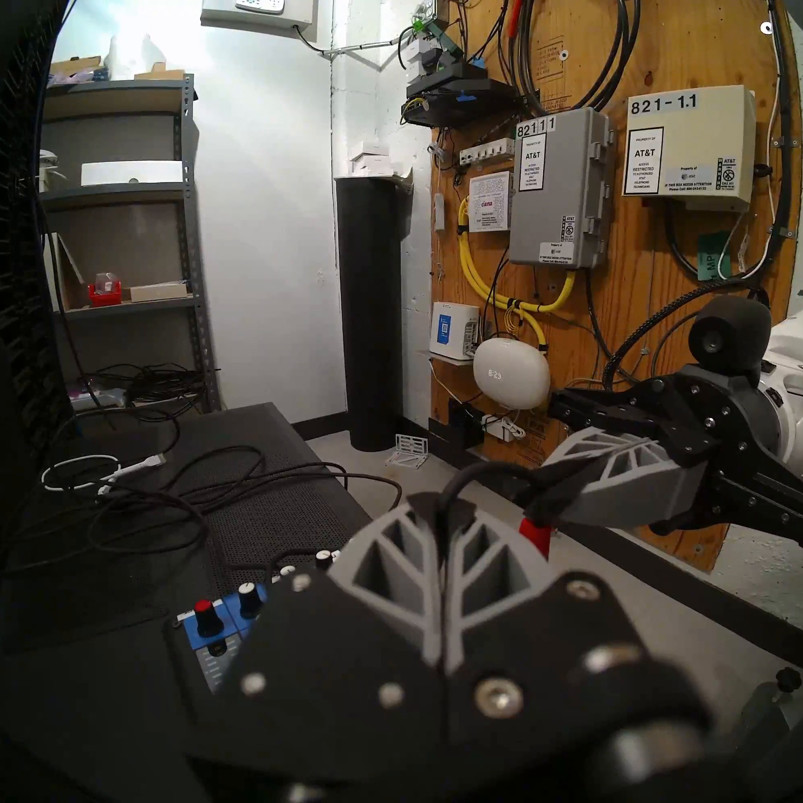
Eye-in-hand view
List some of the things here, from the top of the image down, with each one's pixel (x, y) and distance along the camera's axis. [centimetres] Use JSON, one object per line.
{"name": "beige electrical box", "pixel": [694, 147], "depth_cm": 65.9}
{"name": "white box", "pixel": [368, 165], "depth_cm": 155.2}
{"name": "white box", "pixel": [140, 171], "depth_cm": 107.1}
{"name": "white box", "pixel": [489, 194], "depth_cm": 119.7}
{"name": "metal shelf", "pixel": [88, 196], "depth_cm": 103.1}
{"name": "gray electrical box", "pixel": [562, 201], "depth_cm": 91.7}
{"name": "black cylinder", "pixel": [368, 222], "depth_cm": 162.8}
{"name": "white box", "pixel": [454, 333], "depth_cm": 145.0}
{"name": "blue audio mixer", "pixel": [215, 631], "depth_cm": 20.3}

